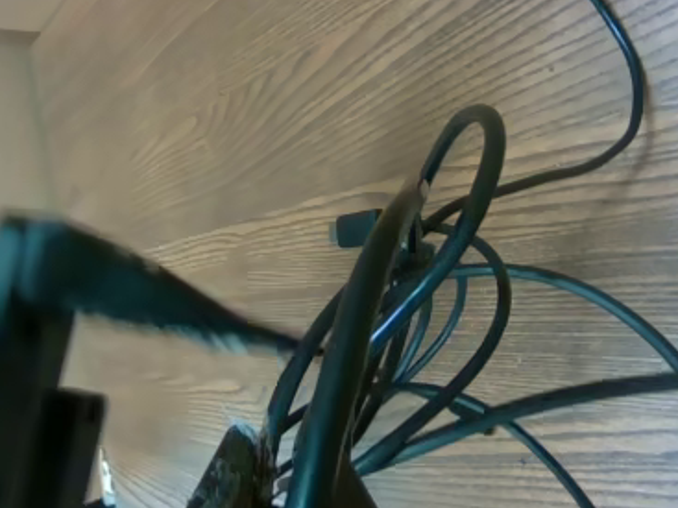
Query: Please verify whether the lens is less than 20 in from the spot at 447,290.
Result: yes
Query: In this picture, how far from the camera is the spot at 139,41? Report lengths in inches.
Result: About 26.9 in.
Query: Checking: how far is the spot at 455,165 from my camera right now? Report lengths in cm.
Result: The depth is 40.2 cm.
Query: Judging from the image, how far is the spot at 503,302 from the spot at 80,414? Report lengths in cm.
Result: roughly 27.7 cm
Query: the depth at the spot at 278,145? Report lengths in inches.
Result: Looks like 20.8 in.
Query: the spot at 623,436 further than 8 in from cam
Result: yes
